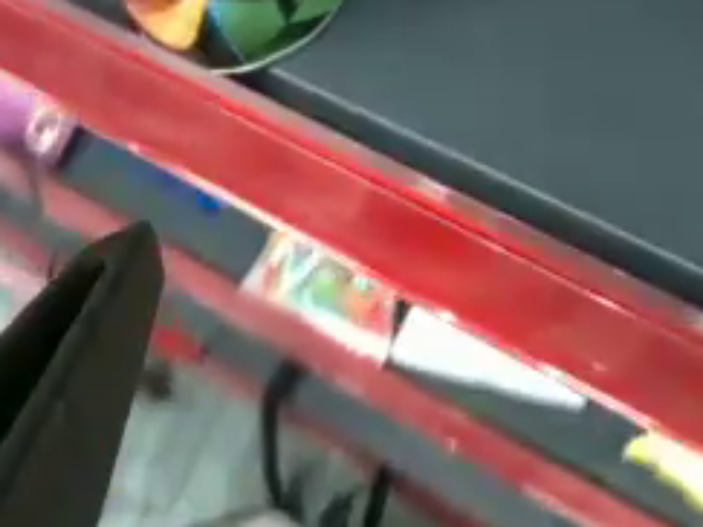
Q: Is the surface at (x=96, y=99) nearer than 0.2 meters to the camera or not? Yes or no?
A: no
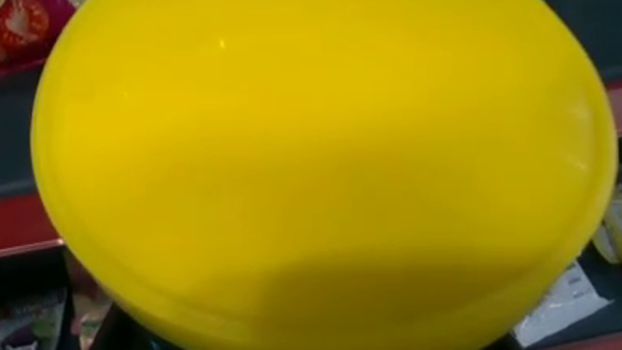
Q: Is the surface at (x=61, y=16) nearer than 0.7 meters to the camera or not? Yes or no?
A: yes
